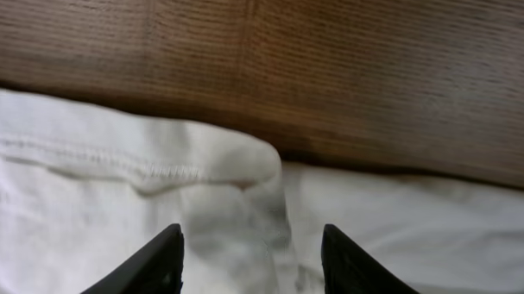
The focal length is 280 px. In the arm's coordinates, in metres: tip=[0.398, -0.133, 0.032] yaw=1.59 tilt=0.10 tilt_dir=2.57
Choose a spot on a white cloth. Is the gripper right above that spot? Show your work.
White cloth: pixel (97, 173)
Where the gripper would land: (249, 181)
Gap right in the image: about -0.070 m
Gap up in the image: about 0.003 m
Image right, in the arm's axes = (cos(yaw), sin(yaw)) = (cos(1.59), sin(1.59)) = (-0.019, 1.000)
Image up, in the arm's axes = (-sin(yaw), cos(yaw)) = (-1.000, -0.019)
Move = gap right * image right + gap up * image up = -0.070 * (-0.019, 1.000) + 0.003 * (-1.000, -0.019) = (-0.002, -0.070) m
Goal = tip + move = (0.398, -0.133) + (-0.002, -0.070) = (0.396, -0.203) m
Distance to move = sqrt((-0.002)^2 + (-0.070)^2) = 0.070 m
Lined up (within 0.02 m)? 0.070 >= 0.02, so no
